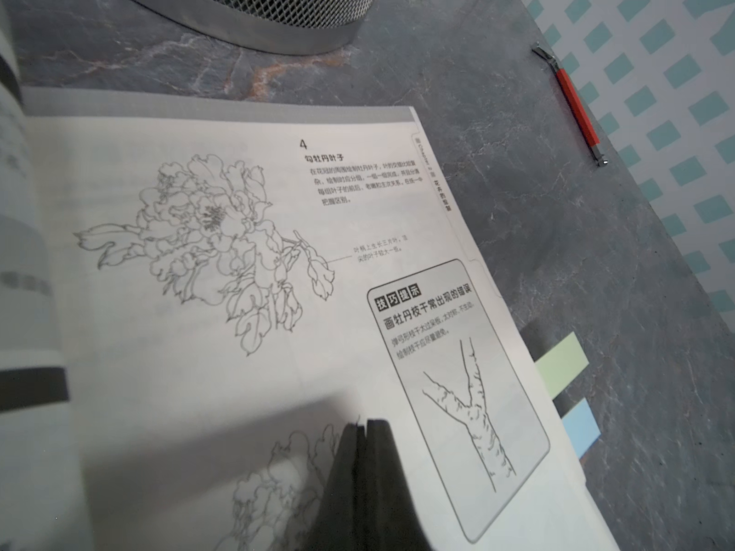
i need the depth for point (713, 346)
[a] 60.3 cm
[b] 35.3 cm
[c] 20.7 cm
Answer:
[b]
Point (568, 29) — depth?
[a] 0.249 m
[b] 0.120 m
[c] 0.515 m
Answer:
[c]
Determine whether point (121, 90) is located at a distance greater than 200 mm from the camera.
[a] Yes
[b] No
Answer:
[b]
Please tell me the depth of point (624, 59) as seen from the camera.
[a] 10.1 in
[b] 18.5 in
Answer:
[b]
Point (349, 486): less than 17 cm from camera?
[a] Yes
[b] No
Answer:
[a]
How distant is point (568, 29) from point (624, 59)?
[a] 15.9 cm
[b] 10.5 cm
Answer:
[b]
